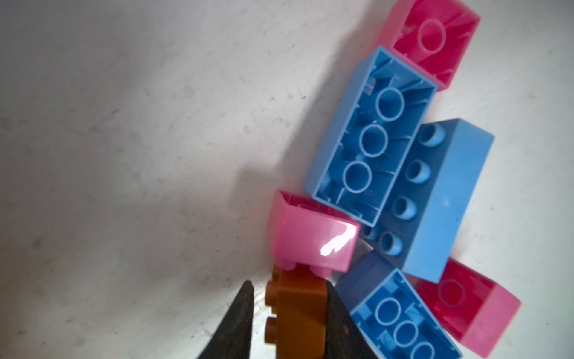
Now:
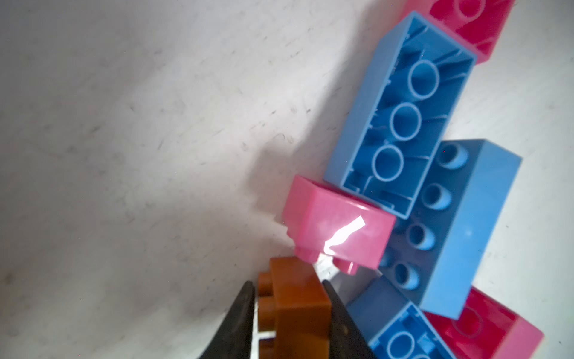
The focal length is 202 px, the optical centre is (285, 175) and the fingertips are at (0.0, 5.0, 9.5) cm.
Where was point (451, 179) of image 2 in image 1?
[430, 155]
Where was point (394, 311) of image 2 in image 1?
[381, 278]
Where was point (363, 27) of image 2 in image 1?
[353, 23]
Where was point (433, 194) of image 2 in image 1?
[415, 168]
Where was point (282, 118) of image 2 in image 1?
[280, 103]
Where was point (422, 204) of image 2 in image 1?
[405, 179]
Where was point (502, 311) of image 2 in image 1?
[483, 282]
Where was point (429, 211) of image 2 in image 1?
[411, 184]
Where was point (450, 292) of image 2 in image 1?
[430, 257]
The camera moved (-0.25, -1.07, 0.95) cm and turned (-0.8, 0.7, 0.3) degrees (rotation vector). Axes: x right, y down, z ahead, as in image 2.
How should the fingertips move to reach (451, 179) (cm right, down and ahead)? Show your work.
Same point in image 1: (430, 155)
Lens distortion: small
Without the rotation = (430, 155) rotated by (0.8, -0.7, -0.3) degrees = (426, 152)
Parallax in y = 152 − 179 = -27 px
Pixels from centre = 152 − 175 = -23 px
Depth = (focal length × move down − pixels from centre × move ahead) ÷ parallax = (202 × (-1.07) − (-23) × 0.95) ÷ (-27) = (-216.14 − (-21.85)) ÷ (-27) = -194.29 ÷ (-27) = 7.2 cm
Right of the camera = (x − centre x) × depth ÷ focal length = (451 − 285) × 7.2 ÷ 202 = 5.9 cm
Down from the camera = (y − centre y) × depth ÷ focal length = (179 − 175) × 7.2 ÷ 202 = 0.1 cm
From the fingertips = (right, down, depth) − fingertips = (5.9, 0.1, 7.2) − (0.0, 5.0, 9.5) = (5.9, -4.9, -2.3) cm
If I closed now, would that point be between the fingertips? no
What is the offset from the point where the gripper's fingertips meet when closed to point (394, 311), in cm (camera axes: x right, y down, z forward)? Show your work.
Same point in image 1: (381, 278)
Lens distortion: small
Without the rotation = (381, 278) rotated by (0.8, -0.7, -0.3) degrees = (378, 273)
Parallax in y = 273 − 311 = -38 px
Pixels from centre = 273 − 175 = 98 px
Depth = (focal length × move down − pixels from centre × move ahead) ÷ parallax = (202 × (-1.07) − 98 × 0.95) ÷ (-38) = (-216.14 − 93.1) ÷ (-38) = -309.24 ÷ (-38) = 8.1 cm
Right of the camera ≈ 4.4 cm
Down from the camera ≈ 5.2 cm
From the fingertips = (right, down, depth) − fingertips = (4.4, 5.2, 8.1) − (0.0, 5.0, 9.5) = (4.4, 0.2, -1.4) cm
If I closed now, would that point be between the fingertips? maybe
